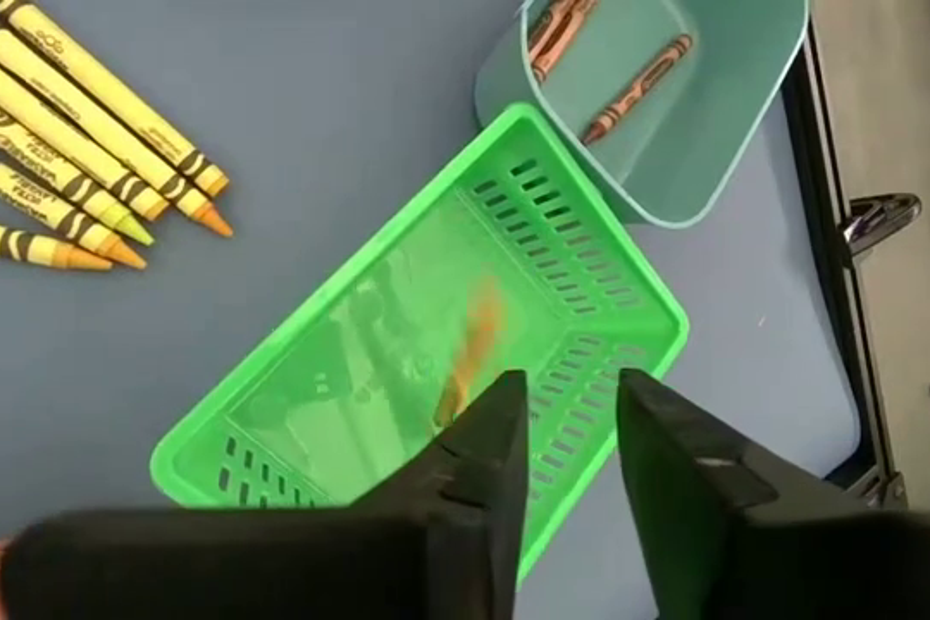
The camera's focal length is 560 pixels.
- Question for the scene: gripper goes 20 centimetres ahead in its facing direction — is the green basket at pixel x=422, y=383 still beyond it?
A. No
B. Yes
- A.
- Hey, is the hand aimed at the green basket at pixel x=422, y=383 to within about 4.5 centimetres?
A. No
B. Yes
- A.
- Relative to the gripper, how far over to the left or right is the teal tray at pixel x=663, y=105?
A. left 6 centimetres
B. right 6 centimetres
- B.
